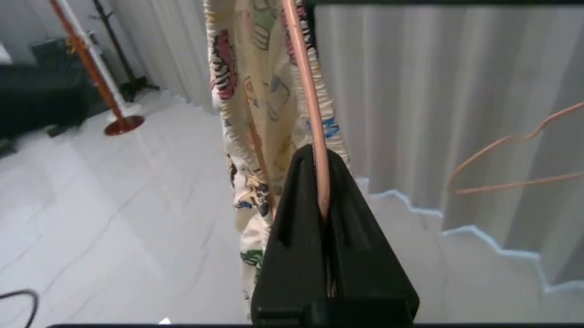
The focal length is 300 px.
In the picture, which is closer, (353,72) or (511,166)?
(511,166)

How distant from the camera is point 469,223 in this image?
4.374 feet

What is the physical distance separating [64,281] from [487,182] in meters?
2.056

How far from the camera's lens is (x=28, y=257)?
166.1cm

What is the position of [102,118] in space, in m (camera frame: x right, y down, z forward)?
(-1.974, -0.474, 3.076)

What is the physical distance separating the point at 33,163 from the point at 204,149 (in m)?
1.629

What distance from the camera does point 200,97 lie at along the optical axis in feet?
9.115

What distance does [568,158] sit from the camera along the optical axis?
906 mm

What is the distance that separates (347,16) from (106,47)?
297.0 centimetres

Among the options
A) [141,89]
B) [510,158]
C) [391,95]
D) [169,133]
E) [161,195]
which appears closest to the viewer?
[510,158]

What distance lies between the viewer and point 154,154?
2.348 metres

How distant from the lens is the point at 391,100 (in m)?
1.302

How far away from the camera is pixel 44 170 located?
7.975 feet

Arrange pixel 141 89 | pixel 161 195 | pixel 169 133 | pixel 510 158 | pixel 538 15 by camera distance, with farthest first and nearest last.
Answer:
pixel 141 89 > pixel 169 133 > pixel 161 195 > pixel 510 158 > pixel 538 15

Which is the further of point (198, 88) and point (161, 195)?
point (198, 88)

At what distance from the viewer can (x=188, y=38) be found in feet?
7.617

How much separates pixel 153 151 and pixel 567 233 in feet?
8.260

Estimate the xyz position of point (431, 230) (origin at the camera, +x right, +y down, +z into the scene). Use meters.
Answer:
(0.678, 0.322, 1.395)

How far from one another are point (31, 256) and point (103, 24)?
2.441m

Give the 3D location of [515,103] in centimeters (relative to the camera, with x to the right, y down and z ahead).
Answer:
(73.9, -19.8, 94.7)

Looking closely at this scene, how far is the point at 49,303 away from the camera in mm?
1394

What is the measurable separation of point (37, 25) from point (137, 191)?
7.231 ft

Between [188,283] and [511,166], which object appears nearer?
[511,166]
